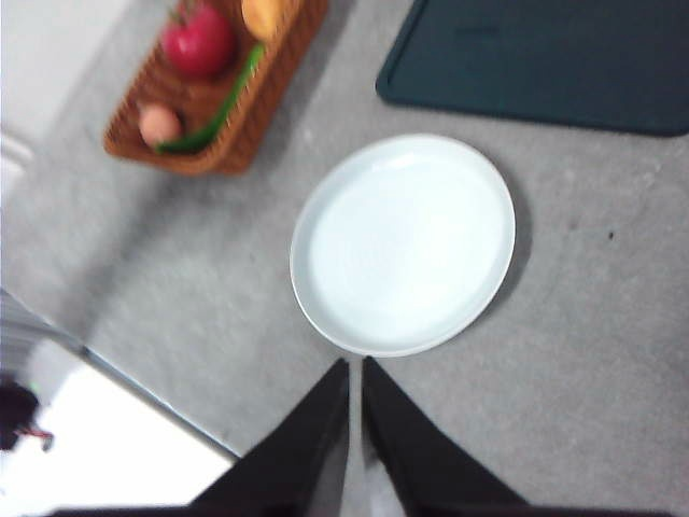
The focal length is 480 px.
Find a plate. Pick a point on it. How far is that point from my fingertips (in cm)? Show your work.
Where the fingertips would meet: pixel (357, 373), depth ≈ 12.3 cm
Plate: pixel (403, 241), depth ≈ 39.0 cm
Forward = object depth - fingertip depth = 39.0 - 12.3 = 26.7 cm
Right of the fingertips ≈ 3.9 cm
Down from the fingertips ≈ -4.2 cm
Straight-line distance = √(forward² + right² + down²) = √(26.7² + 3.9² + (-4.2)²) = 27.3 cm
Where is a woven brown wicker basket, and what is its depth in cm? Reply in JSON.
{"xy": [195, 99], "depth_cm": 57.1}
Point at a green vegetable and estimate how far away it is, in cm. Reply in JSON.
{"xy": [199, 139], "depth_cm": 48.6}
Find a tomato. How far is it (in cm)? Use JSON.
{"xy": [197, 40], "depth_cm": 51.2}
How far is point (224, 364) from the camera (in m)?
0.429
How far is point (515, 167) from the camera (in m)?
0.373
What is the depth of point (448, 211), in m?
0.381
